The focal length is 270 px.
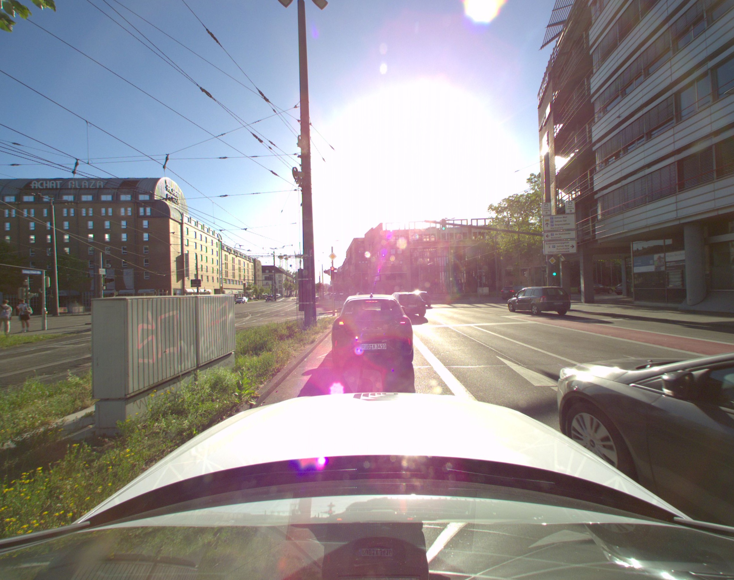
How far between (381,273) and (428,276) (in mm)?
12788

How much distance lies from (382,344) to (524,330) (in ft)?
22.3

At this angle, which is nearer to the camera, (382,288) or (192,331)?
(192,331)

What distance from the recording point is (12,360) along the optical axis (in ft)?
27.0

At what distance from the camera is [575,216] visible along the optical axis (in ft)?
65.1

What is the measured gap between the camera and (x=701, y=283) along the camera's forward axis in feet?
42.4

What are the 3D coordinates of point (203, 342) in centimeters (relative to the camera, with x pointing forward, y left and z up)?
(428, 263, -84)

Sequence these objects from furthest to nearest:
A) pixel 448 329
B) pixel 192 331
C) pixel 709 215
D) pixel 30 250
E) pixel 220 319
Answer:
pixel 30 250 > pixel 709 215 > pixel 448 329 > pixel 220 319 > pixel 192 331

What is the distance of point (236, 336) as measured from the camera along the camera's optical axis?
532cm

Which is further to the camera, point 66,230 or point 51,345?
point 66,230

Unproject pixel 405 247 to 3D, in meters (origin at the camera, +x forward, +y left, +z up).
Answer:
(74.59, -9.20, 10.86)

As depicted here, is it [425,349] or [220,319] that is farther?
[425,349]

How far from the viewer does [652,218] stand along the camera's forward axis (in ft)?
47.5

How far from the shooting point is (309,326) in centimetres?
1066

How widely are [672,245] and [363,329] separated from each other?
2044 centimetres

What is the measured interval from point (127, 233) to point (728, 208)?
272 ft

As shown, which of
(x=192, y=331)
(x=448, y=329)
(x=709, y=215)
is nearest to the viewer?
(x=192, y=331)

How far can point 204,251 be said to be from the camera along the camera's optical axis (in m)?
77.1

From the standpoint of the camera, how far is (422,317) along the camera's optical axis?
50.6ft

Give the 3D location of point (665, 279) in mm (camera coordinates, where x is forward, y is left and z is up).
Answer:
(16238, -17339, 532)

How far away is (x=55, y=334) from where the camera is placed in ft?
45.1

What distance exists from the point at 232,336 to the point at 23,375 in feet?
18.7

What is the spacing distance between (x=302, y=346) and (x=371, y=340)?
274 cm
